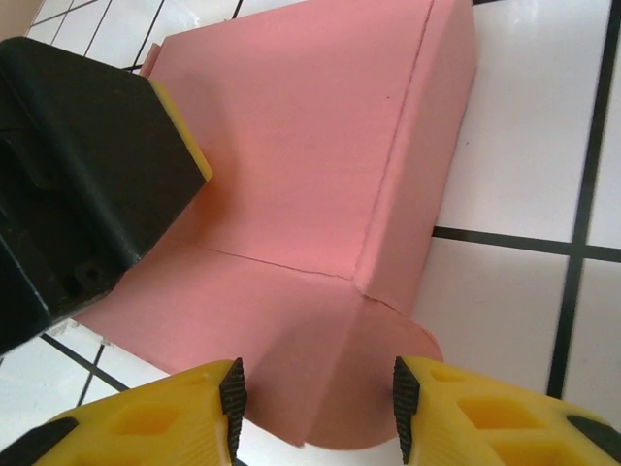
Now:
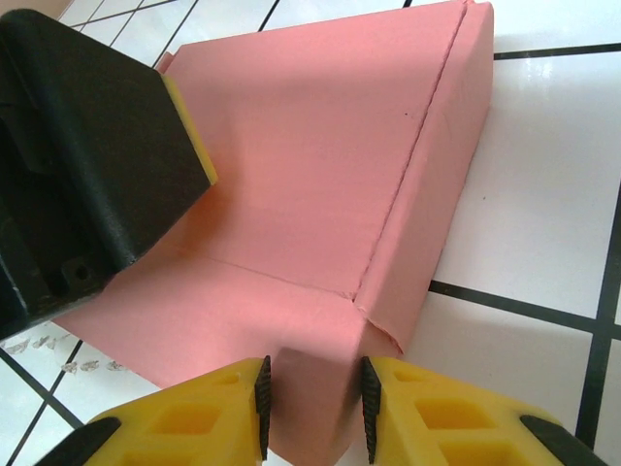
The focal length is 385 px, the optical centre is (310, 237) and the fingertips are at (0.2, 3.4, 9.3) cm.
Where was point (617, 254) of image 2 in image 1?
[590, 183]
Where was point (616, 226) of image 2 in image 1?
[590, 158]
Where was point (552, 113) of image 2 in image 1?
[541, 53]
